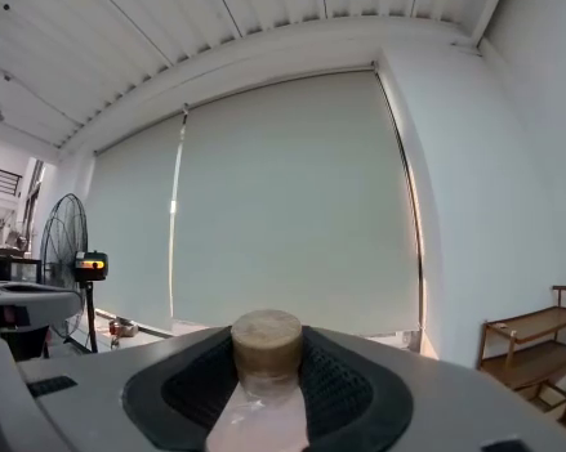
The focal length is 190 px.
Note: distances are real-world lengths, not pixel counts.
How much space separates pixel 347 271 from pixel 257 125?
1.238 metres

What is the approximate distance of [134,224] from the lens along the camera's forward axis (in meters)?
1.563

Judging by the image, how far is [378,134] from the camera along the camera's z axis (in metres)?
1.222

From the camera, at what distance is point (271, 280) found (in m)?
1.222

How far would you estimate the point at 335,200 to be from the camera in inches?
47.93

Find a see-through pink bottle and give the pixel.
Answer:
(255, 425)

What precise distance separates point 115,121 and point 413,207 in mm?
2996

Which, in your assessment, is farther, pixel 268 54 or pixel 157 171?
pixel 157 171

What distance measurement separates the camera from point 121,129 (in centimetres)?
172.6

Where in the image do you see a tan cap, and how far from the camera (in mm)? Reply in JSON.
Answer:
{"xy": [267, 340], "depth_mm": 86}

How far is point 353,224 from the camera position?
3.855ft

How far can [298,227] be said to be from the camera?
1.238 metres

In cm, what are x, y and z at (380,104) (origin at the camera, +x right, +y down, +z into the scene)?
(73.7, -89.8, 124.6)

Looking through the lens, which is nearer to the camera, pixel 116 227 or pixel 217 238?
pixel 217 238

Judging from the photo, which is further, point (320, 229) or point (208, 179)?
point (208, 179)

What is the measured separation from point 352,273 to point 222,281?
2.832ft

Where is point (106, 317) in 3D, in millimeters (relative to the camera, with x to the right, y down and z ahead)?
(-2006, 1051, 1594)

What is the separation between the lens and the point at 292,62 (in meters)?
1.313

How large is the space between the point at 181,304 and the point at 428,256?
5.666 feet
